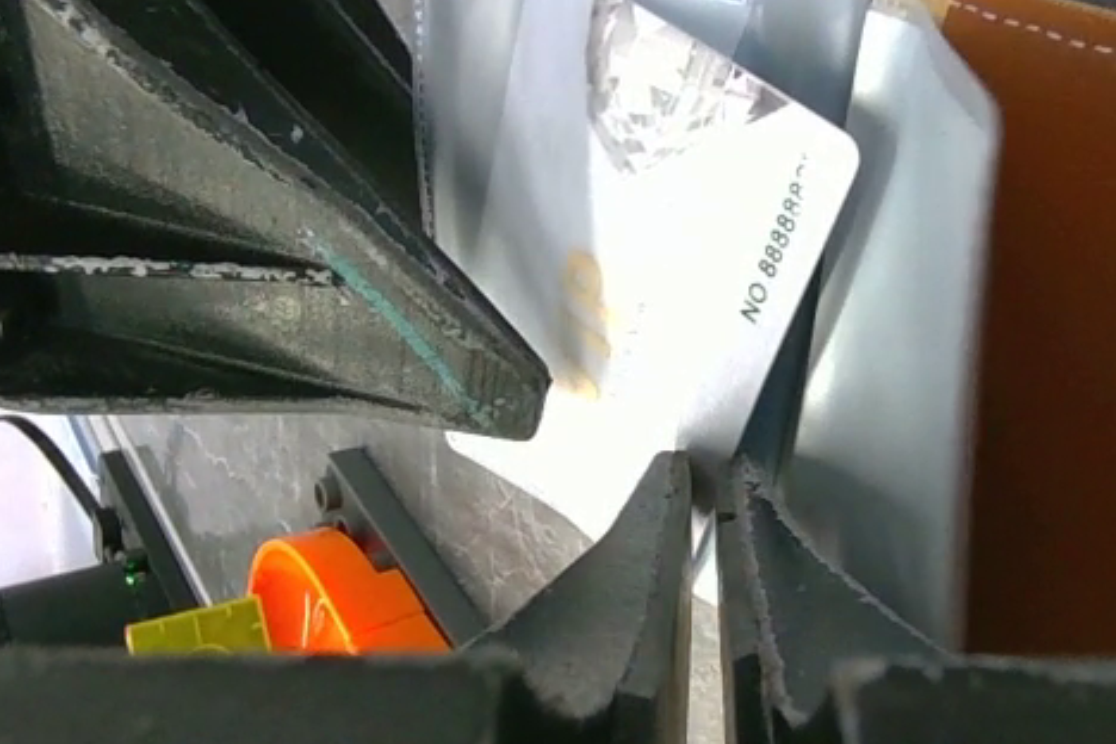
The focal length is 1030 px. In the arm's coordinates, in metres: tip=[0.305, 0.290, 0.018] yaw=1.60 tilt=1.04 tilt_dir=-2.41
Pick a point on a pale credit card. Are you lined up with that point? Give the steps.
Pale credit card: pixel (664, 253)
Spot straight below the gripper: (770, 453)
Error right in the picture ≈ -0.001 m
Error up in the picture ≈ 0.032 m
Picture right, in the arm's axes = (cos(yaw), sin(yaw)) = (cos(1.60), sin(1.60)) = (-0.029, 1.000)
Picture up, in the arm's axes = (-sin(yaw), cos(yaw)) = (-1.000, -0.029)
Move = error right · picture right + error up · picture up = -0.001 · (-0.029, 1.000) + 0.032 · (-1.000, -0.029) = (-0.032, -0.002) m
New position = tip + move = (0.305, 0.290) + (-0.032, -0.002) = (0.273, 0.288) m
Length of the move = √((-0.032)² + (-0.002)²) = 0.032 m
Lined up (within 0.02 m)? 0.032 ≥ 0.02, so no
